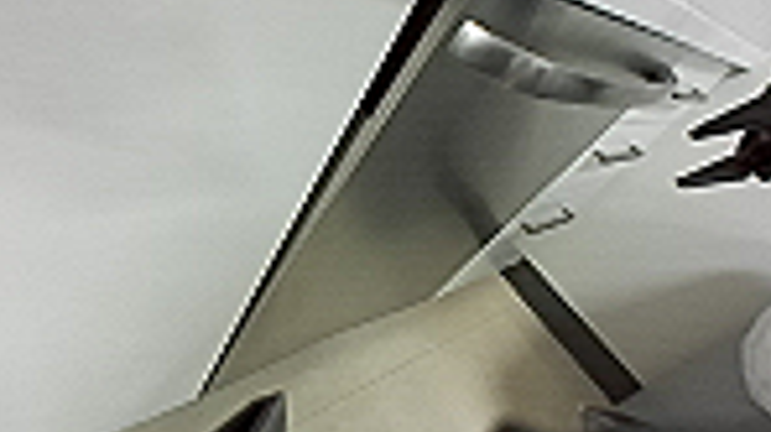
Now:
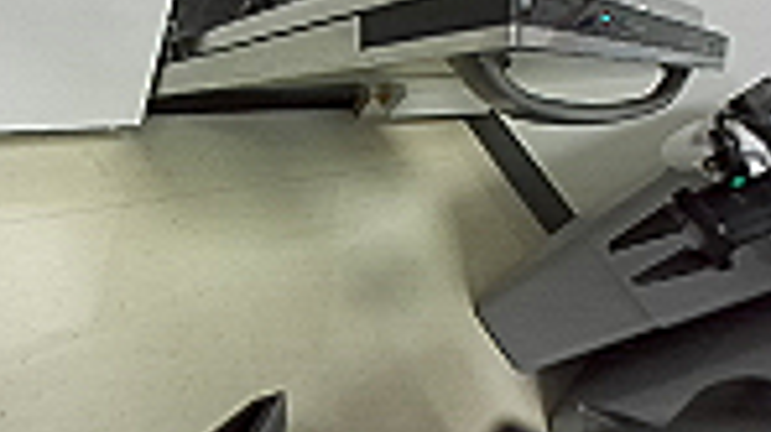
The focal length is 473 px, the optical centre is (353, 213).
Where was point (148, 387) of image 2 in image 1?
out of view
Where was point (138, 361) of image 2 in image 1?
out of view
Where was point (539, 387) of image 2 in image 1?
out of view
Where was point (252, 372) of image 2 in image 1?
out of view
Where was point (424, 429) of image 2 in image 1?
out of view
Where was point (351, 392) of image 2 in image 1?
out of view
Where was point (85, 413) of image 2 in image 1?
out of view
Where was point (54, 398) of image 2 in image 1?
out of view
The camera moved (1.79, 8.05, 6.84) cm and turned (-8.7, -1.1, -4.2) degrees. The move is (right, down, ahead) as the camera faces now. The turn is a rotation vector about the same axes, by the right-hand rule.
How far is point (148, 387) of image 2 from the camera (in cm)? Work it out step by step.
Same point in image 1: out of view, so can't triangulate
Depth ~ 73.1 cm
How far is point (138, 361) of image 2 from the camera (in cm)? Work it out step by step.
Same point in image 1: out of view, so can't triangulate
Depth ~ 74.3 cm
